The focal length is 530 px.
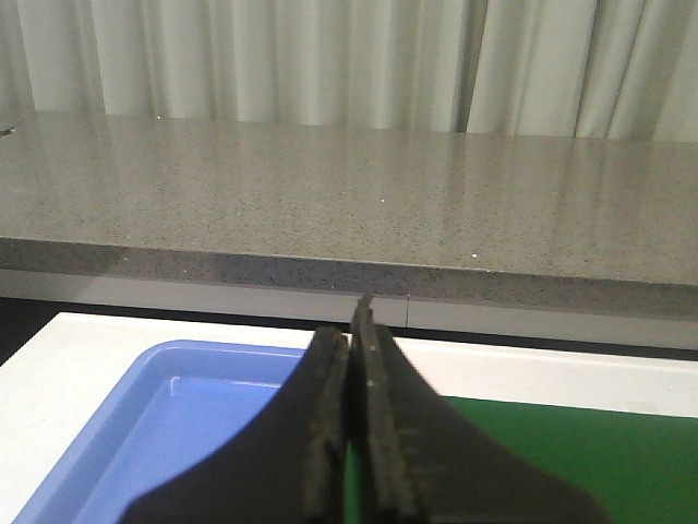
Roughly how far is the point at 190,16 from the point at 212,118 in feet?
0.691

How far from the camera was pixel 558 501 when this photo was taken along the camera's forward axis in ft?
0.191

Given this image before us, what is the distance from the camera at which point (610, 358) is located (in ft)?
1.948

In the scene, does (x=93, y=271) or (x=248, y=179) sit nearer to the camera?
(x=93, y=271)

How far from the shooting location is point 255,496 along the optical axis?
0.060 metres

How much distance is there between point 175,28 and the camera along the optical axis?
1100mm

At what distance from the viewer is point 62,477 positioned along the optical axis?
0.399 metres

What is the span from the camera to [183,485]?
0.203 ft

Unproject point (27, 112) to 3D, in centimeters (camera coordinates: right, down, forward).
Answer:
(-72.5, -28.1, 121.5)

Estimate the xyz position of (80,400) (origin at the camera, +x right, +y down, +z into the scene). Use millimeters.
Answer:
(-259, 156, 518)

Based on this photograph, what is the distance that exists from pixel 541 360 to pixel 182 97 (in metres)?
0.923

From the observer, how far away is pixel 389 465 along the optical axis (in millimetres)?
67

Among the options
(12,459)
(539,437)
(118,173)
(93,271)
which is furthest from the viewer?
(118,173)

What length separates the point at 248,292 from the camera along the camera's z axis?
24.64 inches

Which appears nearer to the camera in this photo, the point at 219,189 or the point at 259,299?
the point at 259,299

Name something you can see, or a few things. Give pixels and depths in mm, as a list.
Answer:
- blue tray (164, 404): 514 mm

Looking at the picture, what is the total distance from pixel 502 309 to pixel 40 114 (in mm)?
1124

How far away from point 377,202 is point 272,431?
0.687 m
